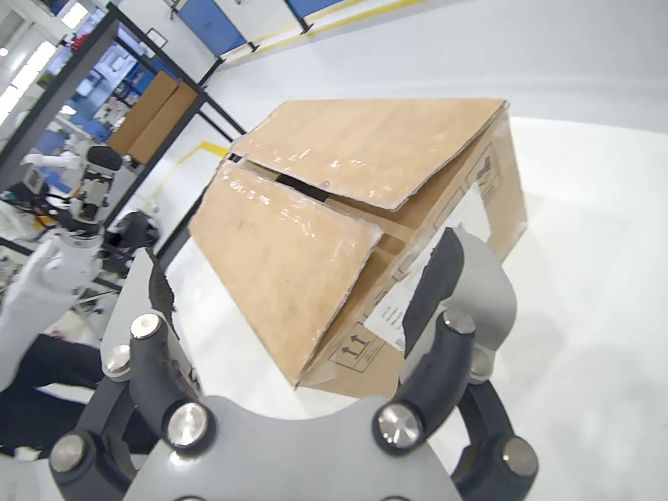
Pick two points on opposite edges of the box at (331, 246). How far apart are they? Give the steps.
True span ≈ 22.7 cm
Edge pixels: (258, 336), (452, 99)
Span in the image = sqrt((452 - 258)^2 + (336 - 99)^2) = 306 px
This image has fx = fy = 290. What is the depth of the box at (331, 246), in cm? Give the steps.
Distance = focal length * true span / span in the image = 290 * 22.7 / 306 = 21.5 cm
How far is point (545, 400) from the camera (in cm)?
22.2
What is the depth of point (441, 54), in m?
1.461
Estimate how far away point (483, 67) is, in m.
1.243
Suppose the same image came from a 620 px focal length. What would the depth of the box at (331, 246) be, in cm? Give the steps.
Distance = focal length * true span / span in the image = 620 * 22.7 / 306 = 46.0 cm
